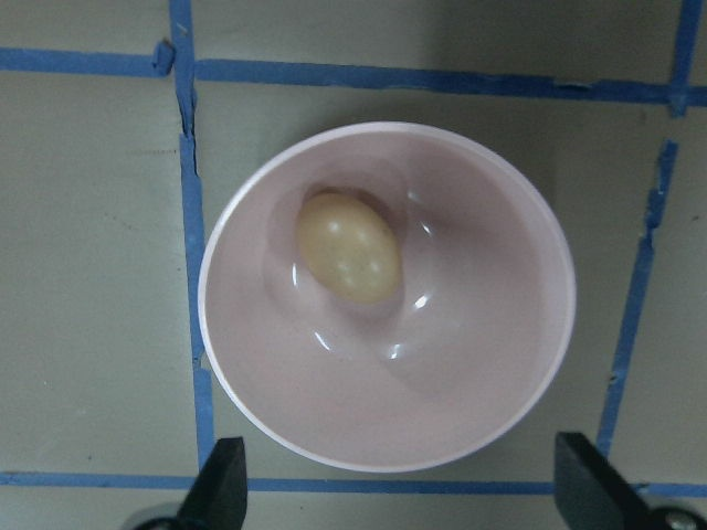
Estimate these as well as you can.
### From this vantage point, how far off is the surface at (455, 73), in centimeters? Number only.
23.4

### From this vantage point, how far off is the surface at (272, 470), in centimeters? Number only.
30.3

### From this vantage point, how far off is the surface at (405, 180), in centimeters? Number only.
23.7

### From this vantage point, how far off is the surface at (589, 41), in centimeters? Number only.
23.1

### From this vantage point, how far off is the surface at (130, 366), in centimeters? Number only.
27.7

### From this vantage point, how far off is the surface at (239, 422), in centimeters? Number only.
29.2

